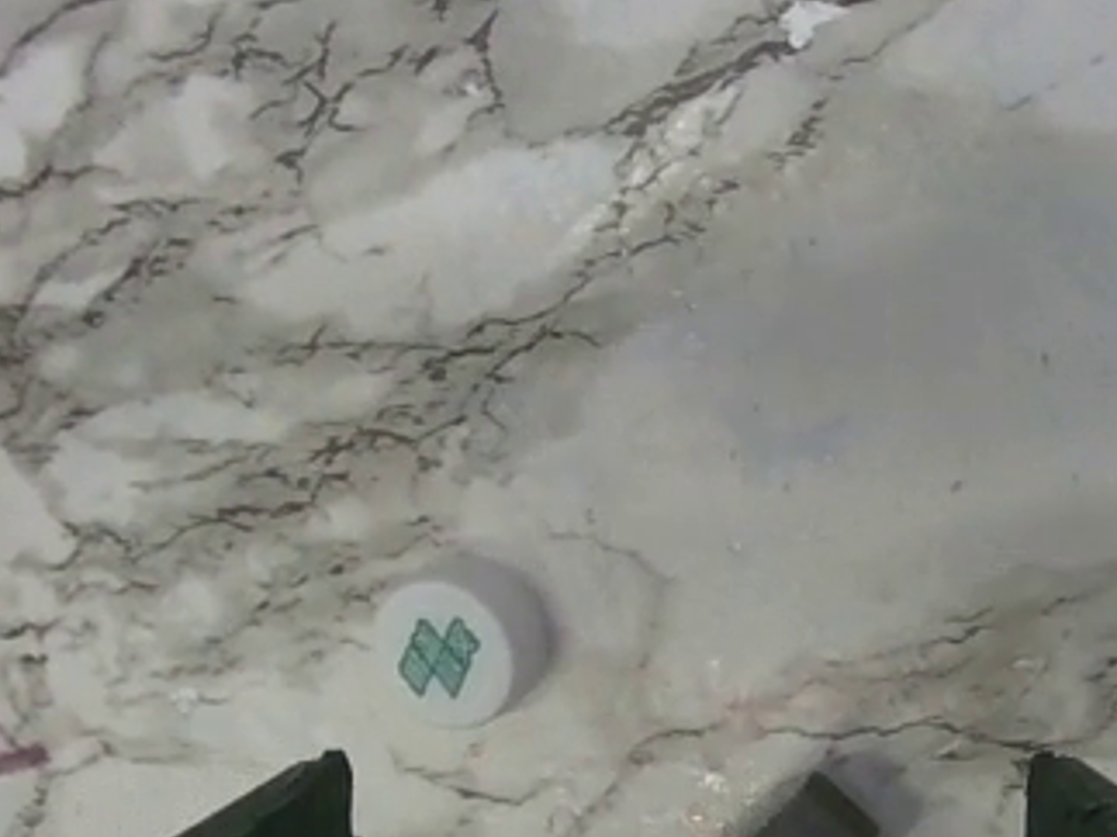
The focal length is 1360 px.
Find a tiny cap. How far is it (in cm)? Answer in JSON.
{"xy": [461, 631], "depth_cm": 23.9}
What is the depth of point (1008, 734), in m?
0.229
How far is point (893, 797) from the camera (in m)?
0.238
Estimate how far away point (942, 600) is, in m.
0.225
